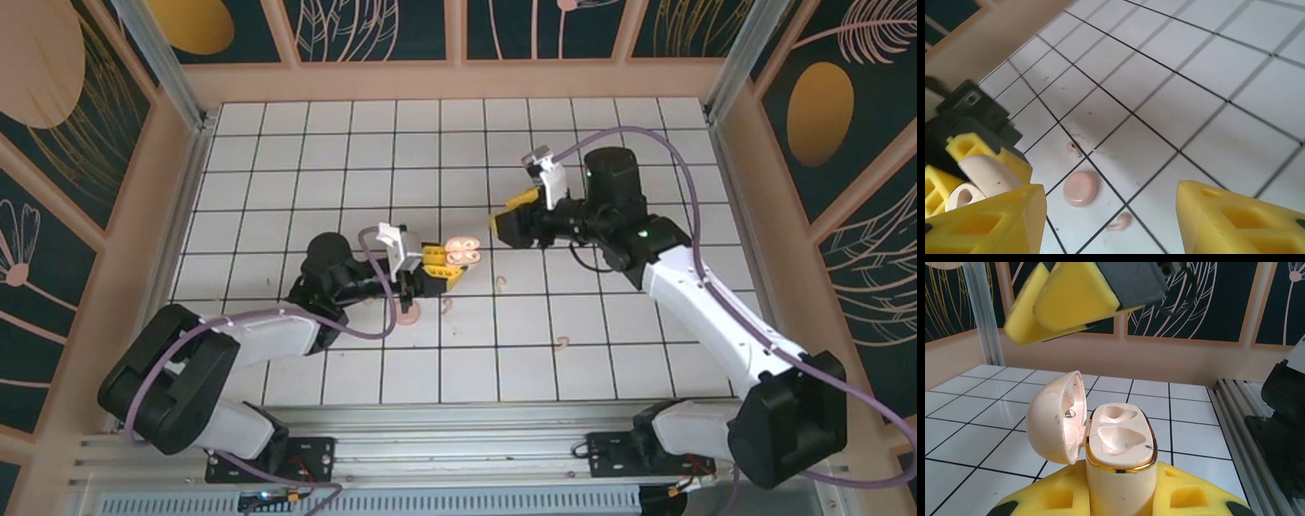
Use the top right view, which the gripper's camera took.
To center the gripper on the pink disc @ (1080, 188), go left or right? Format: JSON

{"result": "left"}

How deep is the pink disc @ (1080, 188) relative to the fingertips, in the gripper's pointing direction? Give it in cm. Format: JSON

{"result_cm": 19.8}

